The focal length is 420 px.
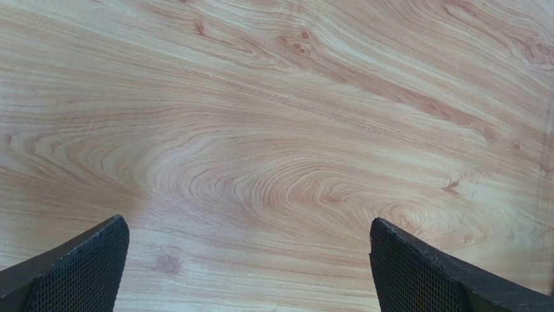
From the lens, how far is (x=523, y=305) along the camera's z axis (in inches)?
2.96

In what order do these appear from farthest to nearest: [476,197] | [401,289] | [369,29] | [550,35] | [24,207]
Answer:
1. [550,35]
2. [476,197]
3. [369,29]
4. [24,207]
5. [401,289]

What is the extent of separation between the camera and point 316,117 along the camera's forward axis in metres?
0.299

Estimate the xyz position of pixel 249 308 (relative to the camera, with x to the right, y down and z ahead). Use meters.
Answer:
(-0.018, 0.099, 0.267)

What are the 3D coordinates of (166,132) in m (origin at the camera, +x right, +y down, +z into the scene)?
(-0.064, -0.013, 0.240)

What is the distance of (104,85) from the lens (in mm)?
221

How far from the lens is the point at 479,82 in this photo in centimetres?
40.5

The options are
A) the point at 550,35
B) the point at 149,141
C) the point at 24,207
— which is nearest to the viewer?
the point at 24,207

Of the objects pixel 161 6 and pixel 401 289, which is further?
pixel 161 6

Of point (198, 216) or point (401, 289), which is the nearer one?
point (401, 289)

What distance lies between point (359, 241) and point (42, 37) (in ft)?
0.815

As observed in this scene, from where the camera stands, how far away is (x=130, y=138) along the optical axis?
22.9 centimetres

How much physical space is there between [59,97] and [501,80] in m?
0.396

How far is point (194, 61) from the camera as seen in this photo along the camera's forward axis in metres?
0.250

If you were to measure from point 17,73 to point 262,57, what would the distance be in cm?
14.3

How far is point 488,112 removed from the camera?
1.352ft

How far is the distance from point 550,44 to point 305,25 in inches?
13.01

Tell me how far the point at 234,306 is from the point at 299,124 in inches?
5.04

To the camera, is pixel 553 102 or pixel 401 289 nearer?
pixel 401 289

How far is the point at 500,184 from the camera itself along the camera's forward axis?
0.422m

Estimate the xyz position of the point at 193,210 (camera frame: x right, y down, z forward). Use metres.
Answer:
(-0.051, 0.033, 0.248)

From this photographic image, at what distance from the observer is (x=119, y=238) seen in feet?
0.441

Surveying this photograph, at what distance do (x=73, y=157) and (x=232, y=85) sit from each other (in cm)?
10.4
